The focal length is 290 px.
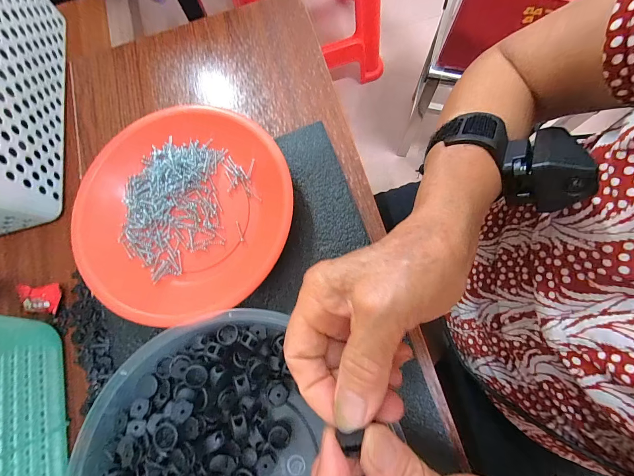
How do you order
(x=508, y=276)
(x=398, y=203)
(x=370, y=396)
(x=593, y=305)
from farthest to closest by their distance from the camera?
(x=398, y=203) → (x=508, y=276) → (x=593, y=305) → (x=370, y=396)

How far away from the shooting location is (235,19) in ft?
1.095

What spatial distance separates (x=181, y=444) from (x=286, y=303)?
119 millimetres

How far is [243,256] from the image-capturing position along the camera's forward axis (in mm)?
256

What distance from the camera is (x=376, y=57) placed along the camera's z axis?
0.825 metres

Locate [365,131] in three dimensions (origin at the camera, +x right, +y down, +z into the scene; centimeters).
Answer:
(14.3, -31.6, 85.2)

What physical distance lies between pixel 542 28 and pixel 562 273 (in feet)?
0.585

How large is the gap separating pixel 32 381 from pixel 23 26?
33.3 centimetres

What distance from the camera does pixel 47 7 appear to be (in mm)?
324

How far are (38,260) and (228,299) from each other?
21.8 cm

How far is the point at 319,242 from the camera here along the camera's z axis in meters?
0.259

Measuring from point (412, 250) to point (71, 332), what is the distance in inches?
12.52

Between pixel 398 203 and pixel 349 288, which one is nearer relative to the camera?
pixel 349 288

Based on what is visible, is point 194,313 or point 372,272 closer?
point 372,272

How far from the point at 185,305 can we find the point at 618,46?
334 millimetres

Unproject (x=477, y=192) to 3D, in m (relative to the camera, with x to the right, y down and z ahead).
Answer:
(0.092, -0.026, 0.165)

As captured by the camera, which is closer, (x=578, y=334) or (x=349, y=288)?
(x=349, y=288)

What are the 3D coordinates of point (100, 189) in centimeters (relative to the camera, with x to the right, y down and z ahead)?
(-20.3, -4.6, 26.9)

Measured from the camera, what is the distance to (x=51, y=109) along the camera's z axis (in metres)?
0.301

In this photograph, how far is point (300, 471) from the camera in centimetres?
22.2

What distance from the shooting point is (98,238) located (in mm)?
261

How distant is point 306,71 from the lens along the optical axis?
323 mm

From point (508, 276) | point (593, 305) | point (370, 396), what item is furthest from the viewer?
point (508, 276)
